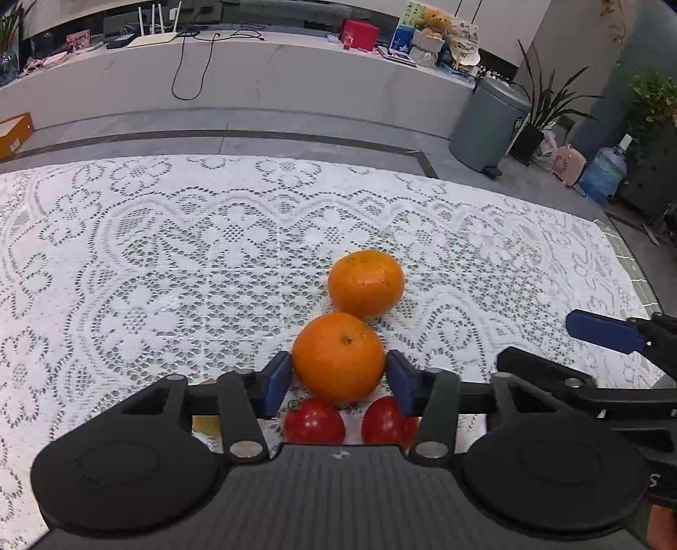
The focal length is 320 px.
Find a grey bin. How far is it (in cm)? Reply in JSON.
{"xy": [480, 140], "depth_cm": 117.2}
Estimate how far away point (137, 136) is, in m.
0.923
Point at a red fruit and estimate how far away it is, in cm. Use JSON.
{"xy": [316, 422], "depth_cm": 13.6}
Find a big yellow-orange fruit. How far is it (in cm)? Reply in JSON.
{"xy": [337, 354], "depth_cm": 14.4}
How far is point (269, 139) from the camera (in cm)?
104.5
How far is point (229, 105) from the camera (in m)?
1.116
